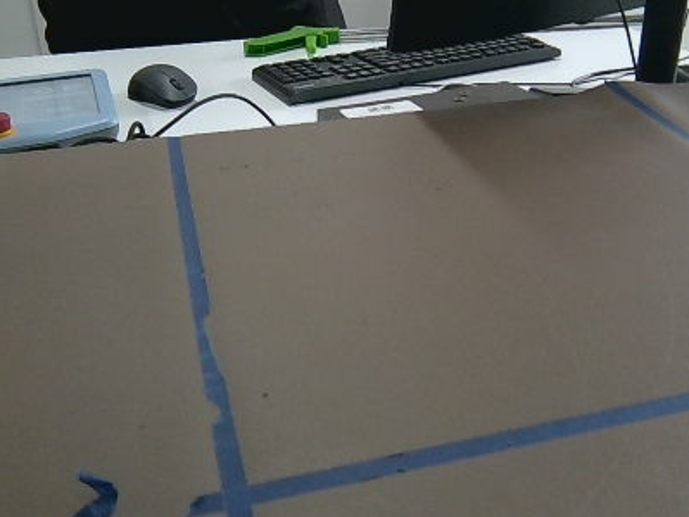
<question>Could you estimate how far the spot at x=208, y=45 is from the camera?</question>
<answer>The spot at x=208, y=45 sits about 128.0 cm away.</answer>
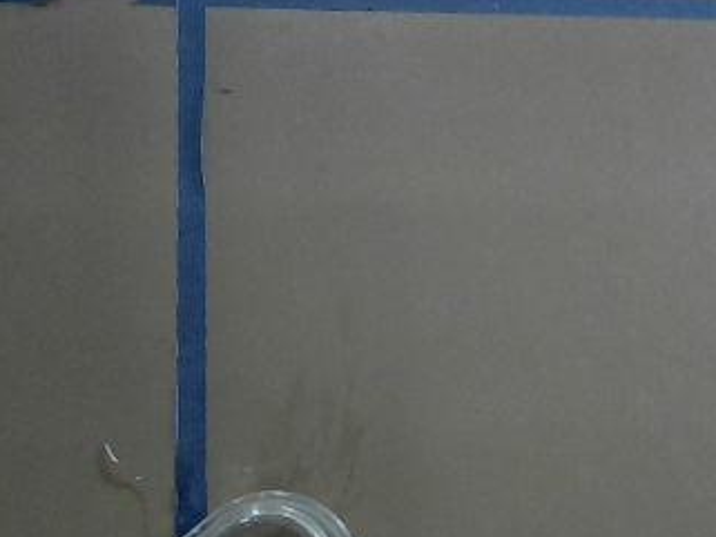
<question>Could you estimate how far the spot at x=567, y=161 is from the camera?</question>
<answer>The spot at x=567, y=161 sits about 38.1 cm away.</answer>
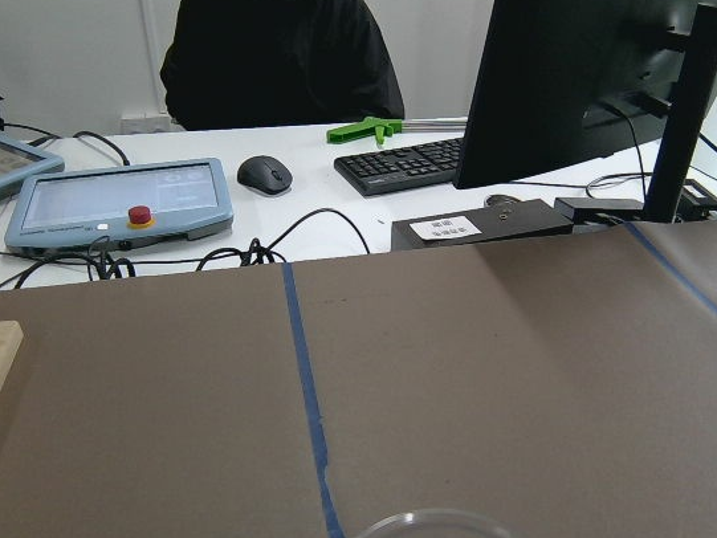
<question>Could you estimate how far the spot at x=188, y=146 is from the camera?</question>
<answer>The spot at x=188, y=146 sits about 117.0 cm away.</answer>
